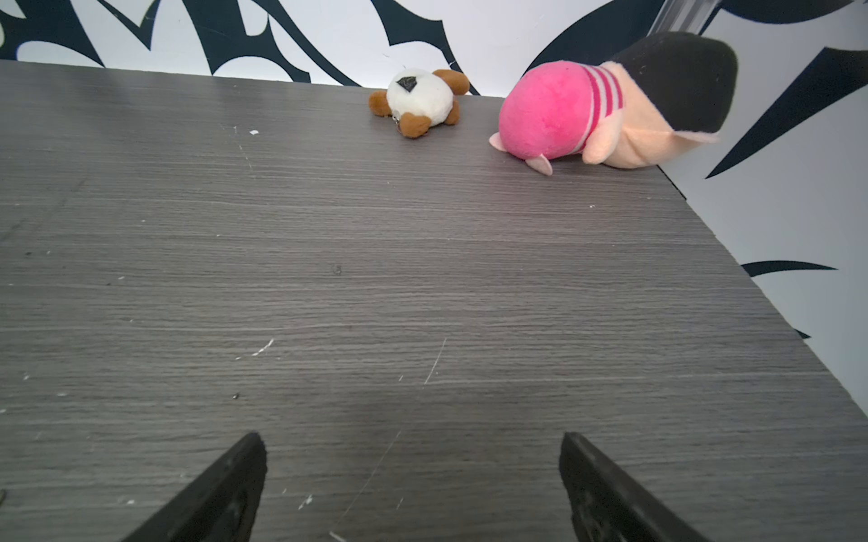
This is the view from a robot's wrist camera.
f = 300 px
How far must the arm move sideways so the gripper is aligned with the brown-and-white plush at pixel (417, 100)? Reply in plain English.
Answer: For the fingers to line up with the brown-and-white plush at pixel (417, 100), the hand should shift 6 mm to the right.
how far do the fingers have to go forward to get to the brown-and-white plush at pixel (417, 100)
Reply in plain English.
Answer: Moving straight along its axis, the tool tip reaches the level of the brown-and-white plush at pixel (417, 100) after 268 mm.
How far do you have to raise or lower the gripper, in its own frame, to point straight at the brown-and-white plush at pixel (417, 100)? Reply in plain English.
Answer: Aligning the fingers with the brown-and-white plush at pixel (417, 100), as seen in the wrist camera, takes a vertical move of 96 mm up.
